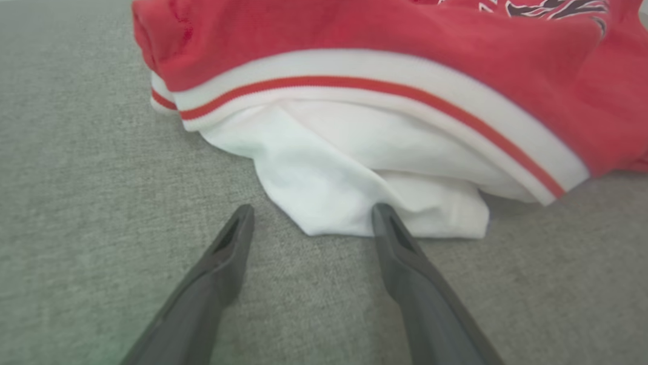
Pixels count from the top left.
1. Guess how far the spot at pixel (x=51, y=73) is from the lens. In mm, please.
137 mm.
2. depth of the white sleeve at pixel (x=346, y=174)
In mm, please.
100 mm.
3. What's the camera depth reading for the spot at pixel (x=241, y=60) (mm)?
102 mm.
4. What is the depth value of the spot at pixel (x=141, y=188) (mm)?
102 mm.
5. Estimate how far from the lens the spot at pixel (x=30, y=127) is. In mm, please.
113 mm.
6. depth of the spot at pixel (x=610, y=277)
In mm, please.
109 mm.
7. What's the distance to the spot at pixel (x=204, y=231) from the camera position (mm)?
95 mm.
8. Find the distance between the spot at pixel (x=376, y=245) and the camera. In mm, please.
95 mm.
